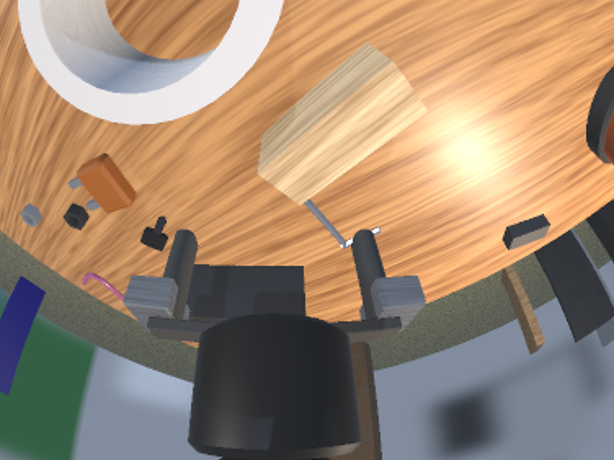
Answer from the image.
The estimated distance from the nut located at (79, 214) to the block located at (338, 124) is 20.0 cm.
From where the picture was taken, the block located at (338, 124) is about 10.7 cm away.
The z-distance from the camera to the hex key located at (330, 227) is 19.9 cm.
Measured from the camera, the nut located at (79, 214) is 17.0 cm away.
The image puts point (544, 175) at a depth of 18.0 cm.
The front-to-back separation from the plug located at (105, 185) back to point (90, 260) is 8.2 cm.
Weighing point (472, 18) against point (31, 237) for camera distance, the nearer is point (472, 18).
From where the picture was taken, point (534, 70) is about 11.7 cm away.
